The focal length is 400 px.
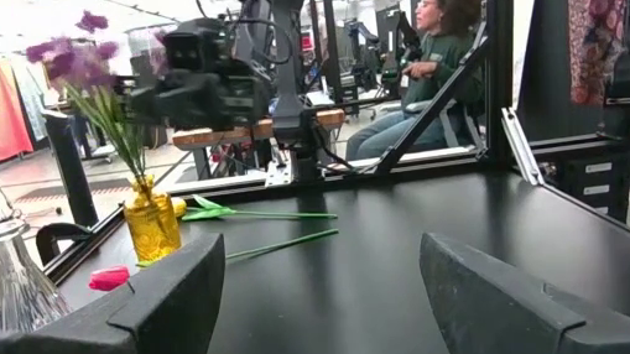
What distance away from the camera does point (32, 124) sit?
14.621 ft

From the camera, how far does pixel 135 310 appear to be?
0.203 ft

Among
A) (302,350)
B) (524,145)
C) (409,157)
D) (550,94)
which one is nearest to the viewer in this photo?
(302,350)

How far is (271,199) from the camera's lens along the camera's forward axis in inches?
29.52

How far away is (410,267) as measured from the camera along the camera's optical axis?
467mm

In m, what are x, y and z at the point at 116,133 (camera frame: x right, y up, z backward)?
(-0.230, 0.051, -0.452)

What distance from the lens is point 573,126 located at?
9.346 ft

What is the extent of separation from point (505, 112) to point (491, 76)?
0.227ft

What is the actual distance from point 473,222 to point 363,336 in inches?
10.71

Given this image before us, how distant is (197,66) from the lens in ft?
1.496

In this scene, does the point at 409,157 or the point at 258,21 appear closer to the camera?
the point at 258,21

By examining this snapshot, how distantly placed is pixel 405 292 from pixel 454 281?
35.3 cm

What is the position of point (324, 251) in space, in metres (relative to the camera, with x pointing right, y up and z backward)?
(0.012, -0.099, -0.531)

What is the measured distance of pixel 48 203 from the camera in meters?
3.496

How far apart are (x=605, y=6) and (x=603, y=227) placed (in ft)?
8.707

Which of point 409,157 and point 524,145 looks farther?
point 409,157

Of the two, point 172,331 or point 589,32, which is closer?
point 172,331

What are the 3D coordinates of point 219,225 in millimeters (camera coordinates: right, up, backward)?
(-159, -82, -660)

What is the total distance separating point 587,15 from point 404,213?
277.6cm

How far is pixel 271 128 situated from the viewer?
757mm

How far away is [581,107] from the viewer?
9.131 ft

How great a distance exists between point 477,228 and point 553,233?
87 millimetres

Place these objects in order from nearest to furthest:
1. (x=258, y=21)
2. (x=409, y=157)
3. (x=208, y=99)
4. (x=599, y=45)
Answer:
1. (x=208, y=99)
2. (x=258, y=21)
3. (x=409, y=157)
4. (x=599, y=45)
